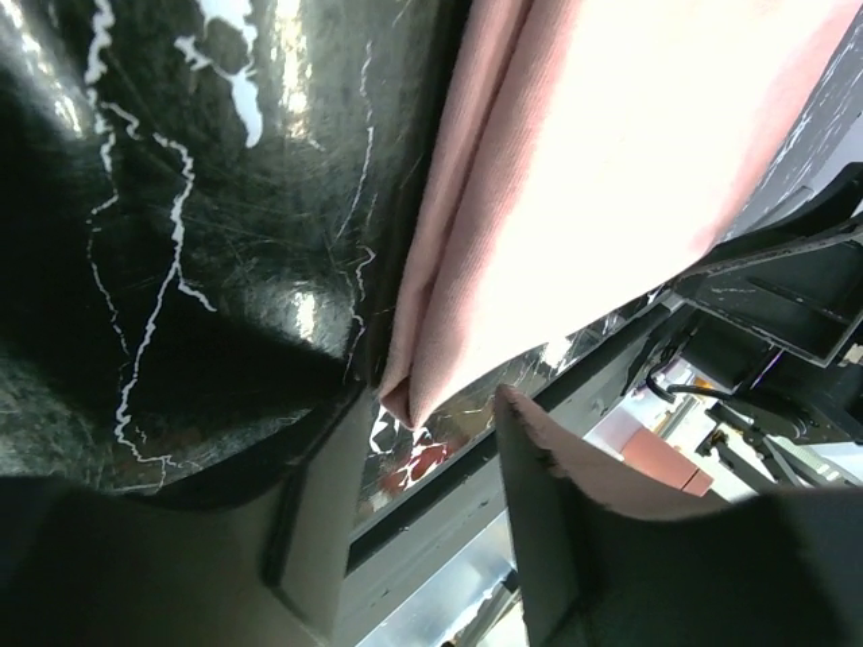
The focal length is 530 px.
**Question:** Is the cloth @ [610, 134] positioned less than 8 inches from the arm's fingertips? True or false?
**Answer:** True.

